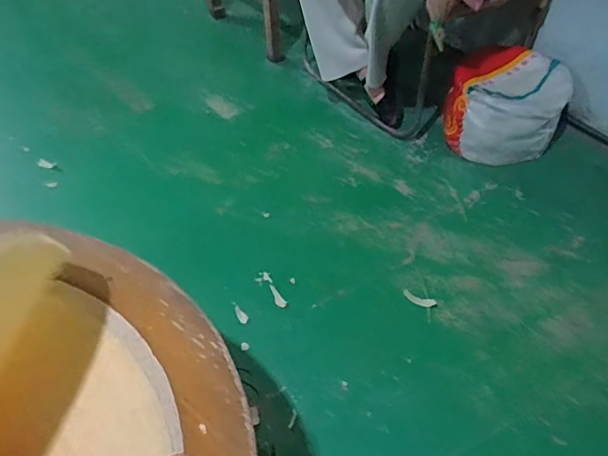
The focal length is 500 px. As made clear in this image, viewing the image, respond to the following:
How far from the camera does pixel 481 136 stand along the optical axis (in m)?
1.312

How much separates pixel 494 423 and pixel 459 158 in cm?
76.6

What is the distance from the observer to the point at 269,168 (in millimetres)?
1297

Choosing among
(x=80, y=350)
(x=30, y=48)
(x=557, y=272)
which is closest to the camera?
(x=80, y=350)

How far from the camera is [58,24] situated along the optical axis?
1.806m

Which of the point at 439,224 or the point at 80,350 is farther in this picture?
the point at 439,224

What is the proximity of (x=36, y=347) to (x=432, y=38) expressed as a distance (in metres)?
1.047

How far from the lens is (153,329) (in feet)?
1.969

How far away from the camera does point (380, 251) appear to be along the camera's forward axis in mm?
1127

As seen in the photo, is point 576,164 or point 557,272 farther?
point 576,164

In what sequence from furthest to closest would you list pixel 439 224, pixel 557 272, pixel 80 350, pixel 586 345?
pixel 439 224 > pixel 557 272 > pixel 586 345 > pixel 80 350

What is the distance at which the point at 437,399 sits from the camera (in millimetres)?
882

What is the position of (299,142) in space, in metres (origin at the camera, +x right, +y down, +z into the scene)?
(-0.008, -0.227, 1.365)

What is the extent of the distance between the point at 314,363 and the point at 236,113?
0.767 meters

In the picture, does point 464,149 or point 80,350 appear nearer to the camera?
point 80,350

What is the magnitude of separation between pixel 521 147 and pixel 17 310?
119.0 centimetres

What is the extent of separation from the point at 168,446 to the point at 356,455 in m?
0.411

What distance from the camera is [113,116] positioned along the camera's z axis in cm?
136.4

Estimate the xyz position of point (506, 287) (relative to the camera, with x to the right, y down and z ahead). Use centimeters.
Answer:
(44.3, 13.1, 105.2)

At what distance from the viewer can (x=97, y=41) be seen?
1804 mm

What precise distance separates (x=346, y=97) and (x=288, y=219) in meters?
0.527

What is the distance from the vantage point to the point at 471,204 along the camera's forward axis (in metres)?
1.243

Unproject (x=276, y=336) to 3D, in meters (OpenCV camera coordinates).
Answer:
(-0.052, 0.215, 0.972)
